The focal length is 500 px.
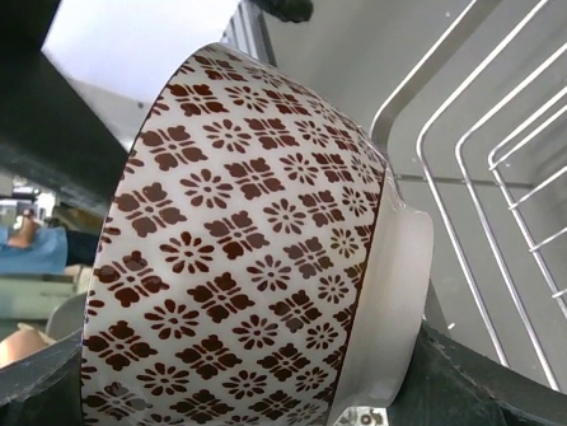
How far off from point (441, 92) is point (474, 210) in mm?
106

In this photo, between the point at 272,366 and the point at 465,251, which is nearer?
the point at 272,366

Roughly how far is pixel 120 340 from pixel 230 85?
5.5 cm

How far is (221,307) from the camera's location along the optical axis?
87 millimetres

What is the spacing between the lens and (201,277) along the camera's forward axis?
86 mm

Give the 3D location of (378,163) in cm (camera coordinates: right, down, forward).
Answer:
(2.2, -1.1, 11.6)

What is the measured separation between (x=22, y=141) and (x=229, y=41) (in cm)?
77.9

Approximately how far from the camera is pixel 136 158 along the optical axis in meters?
0.087

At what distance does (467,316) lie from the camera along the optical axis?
35.6 centimetres

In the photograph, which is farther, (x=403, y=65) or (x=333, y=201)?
(x=403, y=65)

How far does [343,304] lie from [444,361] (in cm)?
2.4

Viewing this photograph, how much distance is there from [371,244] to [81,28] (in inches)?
33.53

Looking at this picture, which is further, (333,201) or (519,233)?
(519,233)

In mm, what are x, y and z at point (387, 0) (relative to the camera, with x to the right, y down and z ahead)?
(99, -204, 492)

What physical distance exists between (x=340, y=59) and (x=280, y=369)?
50.0 cm

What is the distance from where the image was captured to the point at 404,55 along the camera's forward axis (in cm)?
45.7

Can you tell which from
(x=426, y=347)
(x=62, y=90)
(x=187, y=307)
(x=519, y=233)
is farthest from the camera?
(x=519, y=233)

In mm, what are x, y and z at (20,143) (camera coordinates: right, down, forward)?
(-59, -16, 111)

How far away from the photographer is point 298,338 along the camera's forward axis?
9.2cm

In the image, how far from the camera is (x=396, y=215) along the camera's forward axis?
0.113m

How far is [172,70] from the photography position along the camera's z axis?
915mm

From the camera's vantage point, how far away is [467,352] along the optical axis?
0.105 meters

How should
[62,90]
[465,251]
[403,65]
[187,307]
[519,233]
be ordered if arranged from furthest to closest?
[403,65] → [465,251] → [519,233] → [62,90] → [187,307]
